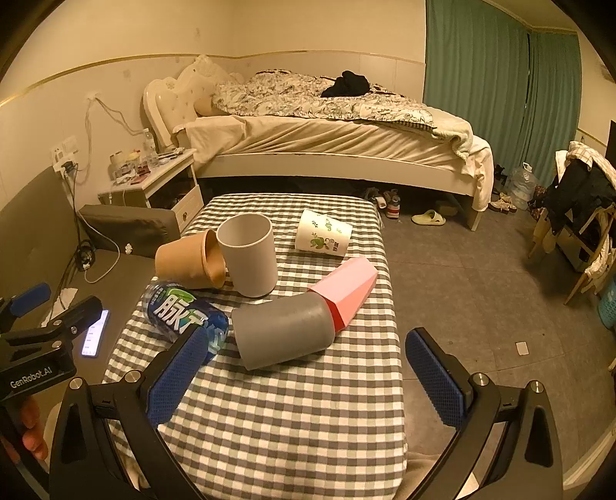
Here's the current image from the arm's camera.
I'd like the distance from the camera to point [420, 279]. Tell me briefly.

About 102.6 centimetres from the camera.

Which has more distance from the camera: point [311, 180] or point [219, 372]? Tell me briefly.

Point [311, 180].

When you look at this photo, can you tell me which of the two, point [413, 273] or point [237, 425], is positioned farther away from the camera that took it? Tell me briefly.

Farther: point [413, 273]

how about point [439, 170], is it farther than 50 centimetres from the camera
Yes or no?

Yes

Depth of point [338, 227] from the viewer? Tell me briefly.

It's 36.2 centimetres away.

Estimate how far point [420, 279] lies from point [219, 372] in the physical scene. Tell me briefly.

Somewhere around 100.9 centimetres.

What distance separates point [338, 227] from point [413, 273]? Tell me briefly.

Around 83.6 centimetres.

